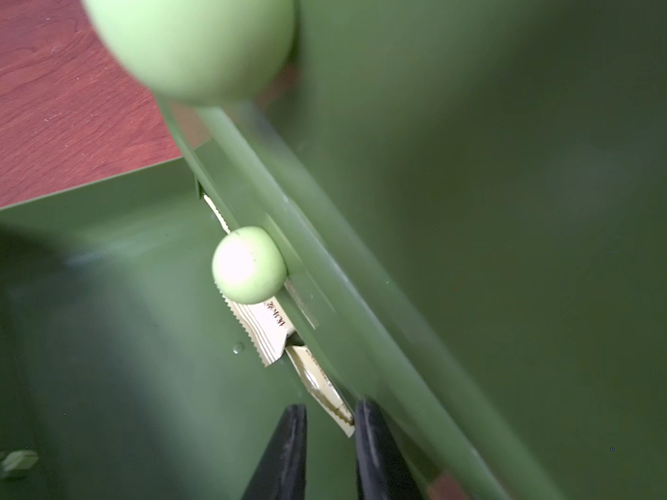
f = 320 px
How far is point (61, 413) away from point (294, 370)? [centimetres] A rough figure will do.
12

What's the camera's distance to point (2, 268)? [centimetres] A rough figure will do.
18

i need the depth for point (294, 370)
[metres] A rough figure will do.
0.18

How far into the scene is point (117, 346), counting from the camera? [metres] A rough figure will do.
0.18

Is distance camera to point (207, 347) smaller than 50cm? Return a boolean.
True

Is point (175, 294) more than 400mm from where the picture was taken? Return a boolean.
False

